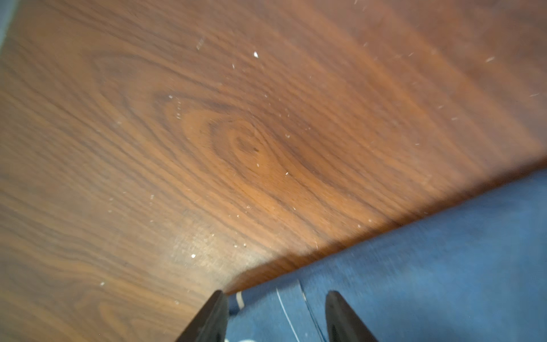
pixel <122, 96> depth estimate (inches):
5.8
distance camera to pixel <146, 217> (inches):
6.3
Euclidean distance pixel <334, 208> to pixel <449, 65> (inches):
5.5
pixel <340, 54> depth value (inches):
5.9
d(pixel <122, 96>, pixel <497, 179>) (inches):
12.5
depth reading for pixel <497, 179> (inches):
6.5
